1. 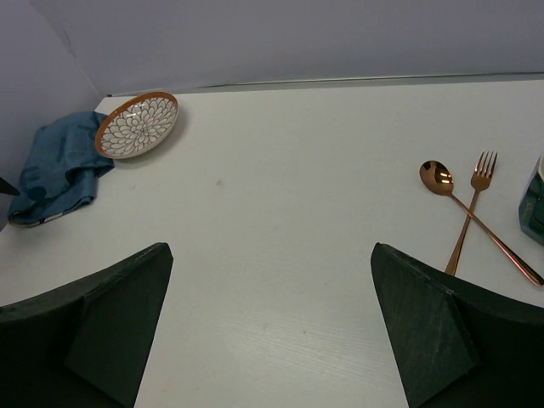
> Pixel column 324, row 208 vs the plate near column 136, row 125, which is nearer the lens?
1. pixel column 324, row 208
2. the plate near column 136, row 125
1. pixel column 324, row 208
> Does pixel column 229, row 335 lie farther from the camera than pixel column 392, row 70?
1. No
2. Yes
1. No
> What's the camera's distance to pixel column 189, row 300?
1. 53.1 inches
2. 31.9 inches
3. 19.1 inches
3. 19.1 inches
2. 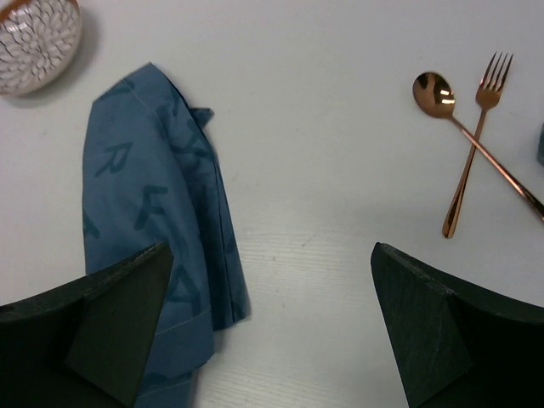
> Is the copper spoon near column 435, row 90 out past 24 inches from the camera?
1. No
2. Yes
1. No
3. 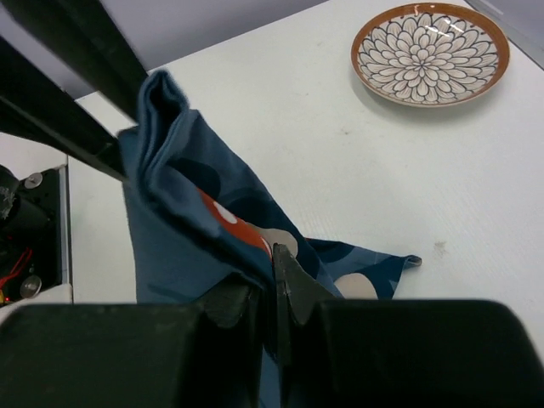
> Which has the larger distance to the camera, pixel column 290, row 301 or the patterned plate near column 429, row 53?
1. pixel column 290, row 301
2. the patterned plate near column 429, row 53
2. the patterned plate near column 429, row 53
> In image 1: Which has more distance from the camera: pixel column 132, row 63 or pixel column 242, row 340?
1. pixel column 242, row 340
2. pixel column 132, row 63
2. pixel column 132, row 63
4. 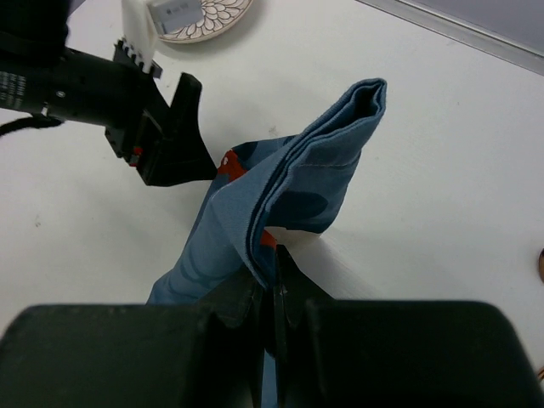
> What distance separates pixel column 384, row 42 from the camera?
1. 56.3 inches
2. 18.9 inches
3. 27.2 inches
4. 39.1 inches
2. 18.9 inches
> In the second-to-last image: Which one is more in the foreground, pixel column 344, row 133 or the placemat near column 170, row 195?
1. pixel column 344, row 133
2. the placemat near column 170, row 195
2. the placemat near column 170, row 195
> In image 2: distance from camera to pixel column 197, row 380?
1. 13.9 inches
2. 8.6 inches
1. 13.9 inches
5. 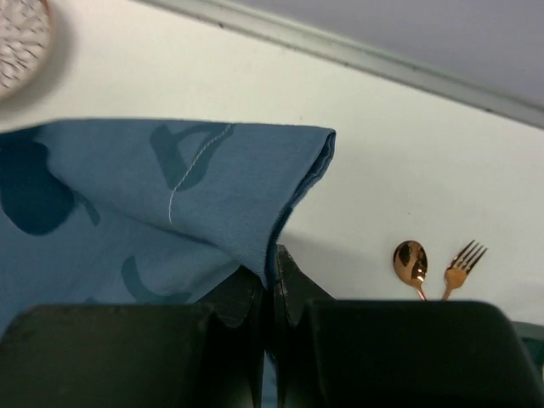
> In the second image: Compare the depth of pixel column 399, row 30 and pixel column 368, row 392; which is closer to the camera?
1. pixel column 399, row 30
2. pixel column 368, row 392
2. pixel column 368, row 392
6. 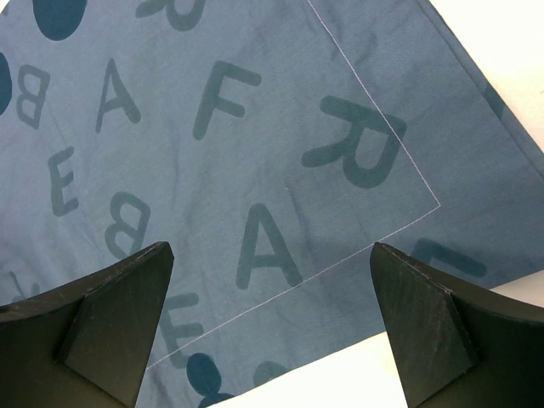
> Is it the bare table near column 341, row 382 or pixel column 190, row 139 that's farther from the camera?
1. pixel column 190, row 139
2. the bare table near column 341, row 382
1. pixel column 190, row 139
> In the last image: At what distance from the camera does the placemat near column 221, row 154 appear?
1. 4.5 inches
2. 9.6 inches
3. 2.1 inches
2. 9.6 inches
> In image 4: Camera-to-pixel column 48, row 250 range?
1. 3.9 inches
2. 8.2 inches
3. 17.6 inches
3. 17.6 inches
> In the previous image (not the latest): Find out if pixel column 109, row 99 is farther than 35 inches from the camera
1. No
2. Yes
1. No
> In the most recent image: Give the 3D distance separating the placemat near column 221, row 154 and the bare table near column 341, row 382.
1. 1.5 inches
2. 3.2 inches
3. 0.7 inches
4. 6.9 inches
4. 6.9 inches
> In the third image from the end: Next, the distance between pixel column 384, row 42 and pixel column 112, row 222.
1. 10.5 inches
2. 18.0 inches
2. 18.0 inches
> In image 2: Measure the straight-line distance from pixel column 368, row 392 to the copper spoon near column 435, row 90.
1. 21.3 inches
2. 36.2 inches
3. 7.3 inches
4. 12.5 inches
4. 12.5 inches
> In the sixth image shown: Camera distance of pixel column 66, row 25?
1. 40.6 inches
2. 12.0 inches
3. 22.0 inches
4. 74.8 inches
2. 12.0 inches
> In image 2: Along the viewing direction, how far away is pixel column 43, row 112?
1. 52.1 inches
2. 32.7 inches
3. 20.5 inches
3. 20.5 inches
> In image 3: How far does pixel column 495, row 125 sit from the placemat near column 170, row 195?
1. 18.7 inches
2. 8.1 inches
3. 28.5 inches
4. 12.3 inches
1. 18.7 inches
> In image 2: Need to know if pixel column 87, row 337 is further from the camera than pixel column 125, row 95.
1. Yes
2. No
2. No
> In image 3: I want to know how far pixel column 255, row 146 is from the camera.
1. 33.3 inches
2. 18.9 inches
2. 18.9 inches
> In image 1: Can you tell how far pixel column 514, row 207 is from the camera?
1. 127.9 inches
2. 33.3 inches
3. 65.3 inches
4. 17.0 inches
4. 17.0 inches
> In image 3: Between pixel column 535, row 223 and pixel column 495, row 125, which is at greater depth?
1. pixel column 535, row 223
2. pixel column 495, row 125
2. pixel column 495, row 125
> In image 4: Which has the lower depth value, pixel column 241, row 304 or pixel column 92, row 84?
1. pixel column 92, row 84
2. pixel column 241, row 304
2. pixel column 241, row 304
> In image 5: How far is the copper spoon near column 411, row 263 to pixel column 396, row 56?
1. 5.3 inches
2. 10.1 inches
2. 10.1 inches
